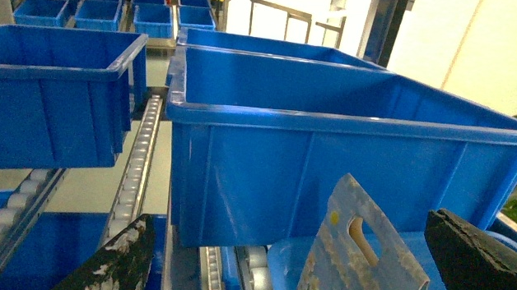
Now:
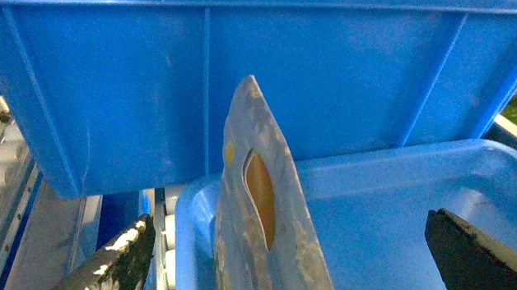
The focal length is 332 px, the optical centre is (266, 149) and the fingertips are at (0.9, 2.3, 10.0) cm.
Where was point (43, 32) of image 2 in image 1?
[225, 140]
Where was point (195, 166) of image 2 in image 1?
[281, 231]
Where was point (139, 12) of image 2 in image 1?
[276, 132]
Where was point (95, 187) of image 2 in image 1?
[213, 240]
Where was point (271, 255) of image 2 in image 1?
[378, 267]
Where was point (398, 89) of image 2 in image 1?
[422, 189]
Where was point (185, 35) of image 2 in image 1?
[297, 146]
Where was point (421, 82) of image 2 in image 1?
[438, 185]
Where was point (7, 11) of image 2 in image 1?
[213, 129]
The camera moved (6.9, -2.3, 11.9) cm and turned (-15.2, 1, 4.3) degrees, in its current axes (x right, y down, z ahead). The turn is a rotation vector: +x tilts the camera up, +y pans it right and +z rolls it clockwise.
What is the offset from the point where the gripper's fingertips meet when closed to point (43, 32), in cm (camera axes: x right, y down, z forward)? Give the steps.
Match in image 1: (225, 140)
Lens distortion: small
With the camera's turn undone = (225, 140) rotated by (15.2, -1, -4.3) degrees = (213, 53)
Disparity in x = 213 - 43 = 170 px
Pixels from centre = 213 - 266 = -53 px
Depth = (focal length * move right - pixels from centre * move ahead) / disparity = (332 * 6.9 - (-53) * 11.9) / 170 = (2290.8 - (-630.7)) / 170 = 2921.5 / 170 = 17.2 cm
Right of the camera: about -11.7 cm
Down from the camera: about -6.2 cm
Offset = (right, down, depth) - fingertips = (-11.7, -6.2, 17.2) - (0.9, 2.3, 10.0) = (-12.6, -8.5, 7.2) cm
Is that point where the fingertips would close? no
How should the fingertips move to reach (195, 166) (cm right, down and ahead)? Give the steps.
Match in image 1: (281, 231)
Lens distortion: small
With the camera's turn undone = (281, 231) rotated by (15.2, -1, -4.3) degrees = (277, 140)
Disparity in x = 277 - 195 = 82 px
Pixels from centre = 277 - 266 = 11 px
Depth = (focal length * move right - pixels from centre * move ahead) / disparity = (332 * 6.9 - 11 * 11.9) / 82 = (2290.8 - 130.9) / 82 = 2159.9 / 82 = 26.3 cm
Right of the camera = (x - centre x) * depth / focal length = (195 - 266) * 26.3 / 332 = -5.6 cm
Down from the camera = (y - centre y) * depth / focal length = (166 - 149) * 26.3 / 332 = 1.3 cm
Offset = (right, down, depth) - fingertips = (-5.6, 1.3, 26.3) - (0.9, 2.3, 10.0) = (-6.5, -1.0, 16.3) cm
Is that point where the fingertips would close? no
